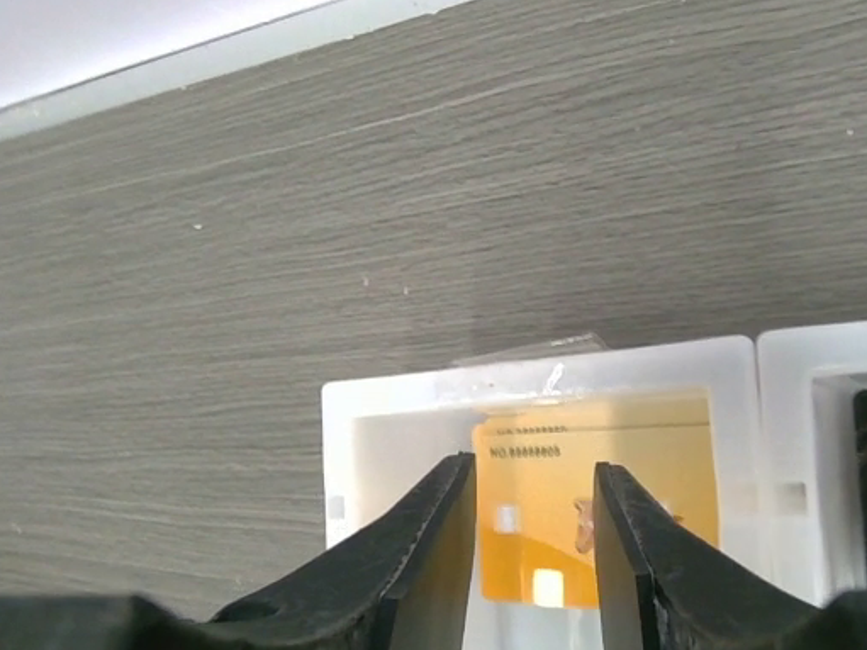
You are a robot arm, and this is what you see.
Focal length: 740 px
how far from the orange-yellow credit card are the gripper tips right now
56 millimetres
